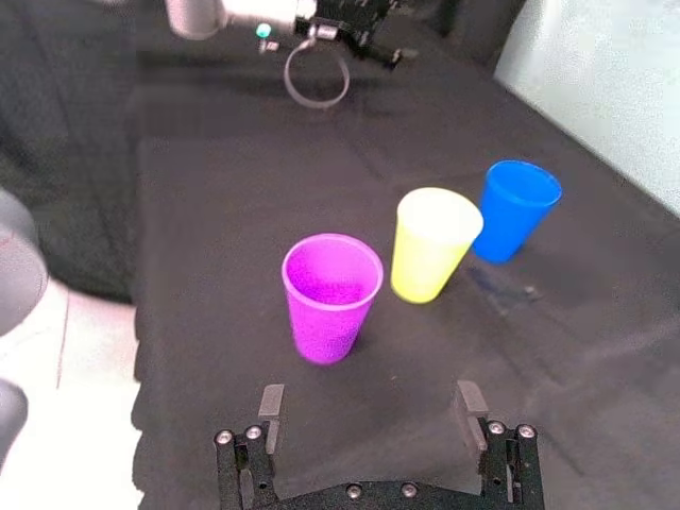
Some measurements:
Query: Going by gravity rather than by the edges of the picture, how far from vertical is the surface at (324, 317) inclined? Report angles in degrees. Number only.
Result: 9
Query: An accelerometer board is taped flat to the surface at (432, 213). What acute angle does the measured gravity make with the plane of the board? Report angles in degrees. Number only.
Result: 62
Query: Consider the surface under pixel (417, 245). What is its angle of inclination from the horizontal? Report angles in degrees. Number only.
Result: 81
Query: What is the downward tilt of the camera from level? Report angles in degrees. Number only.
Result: 45
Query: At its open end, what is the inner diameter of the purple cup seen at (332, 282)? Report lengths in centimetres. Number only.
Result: 6.0
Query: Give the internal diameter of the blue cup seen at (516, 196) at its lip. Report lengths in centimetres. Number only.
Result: 6.2
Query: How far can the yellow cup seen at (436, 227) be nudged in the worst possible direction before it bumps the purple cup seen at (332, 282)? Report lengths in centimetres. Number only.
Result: 4.0
